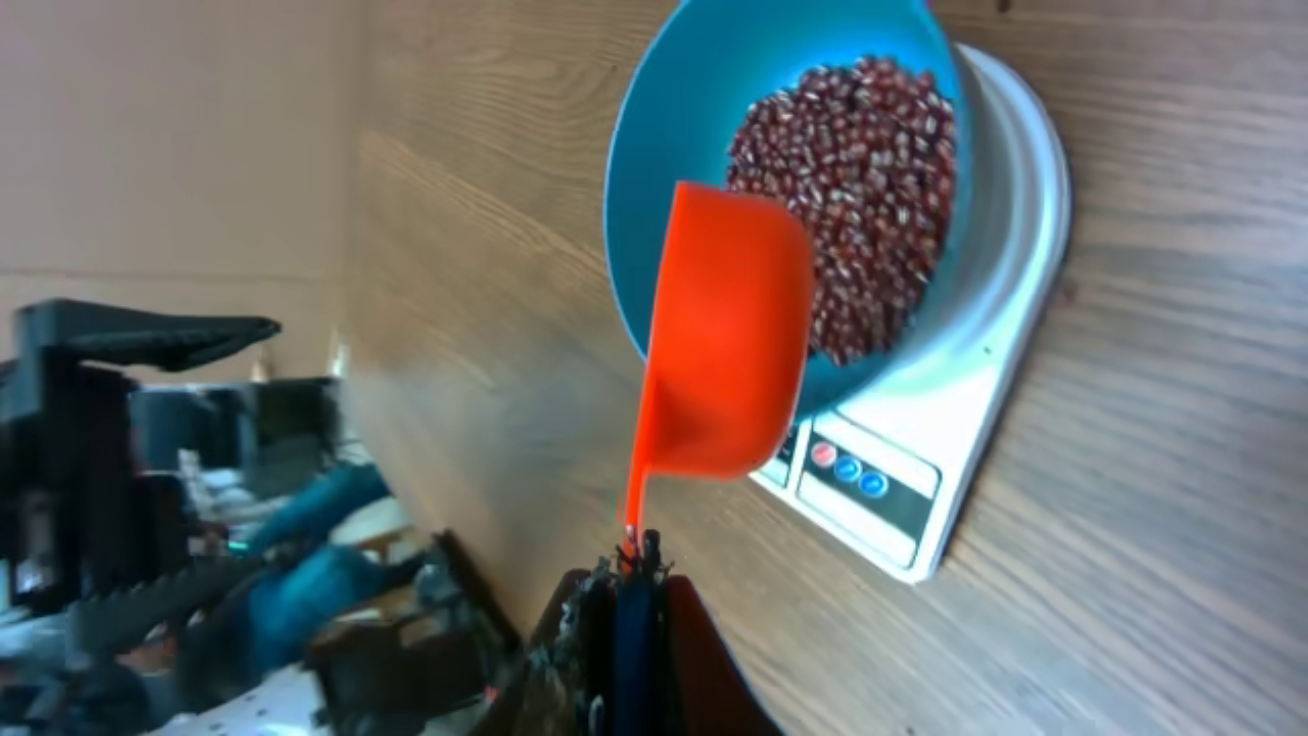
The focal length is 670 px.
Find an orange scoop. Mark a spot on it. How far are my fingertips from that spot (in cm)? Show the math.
Where the fingertips would meet: at (647, 608), depth ≈ 9.5 cm
Orange scoop: at (732, 299), depth ≈ 12.3 cm
Forward = object depth − fingertip depth = 12.3 − 9.5 = 2.8 cm
Right of the fingertips ≈ 1.6 cm
Down from the fingertips ≈ -4.7 cm
Straight-line distance = √(forward² + right² + down²) = √(2.8² + 1.6² + (-4.7)²) = 5.7 cm
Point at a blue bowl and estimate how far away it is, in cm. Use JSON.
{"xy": [732, 50], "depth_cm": 27.3}
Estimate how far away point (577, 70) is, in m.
0.491
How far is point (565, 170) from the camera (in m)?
0.510
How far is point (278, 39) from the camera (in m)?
0.770
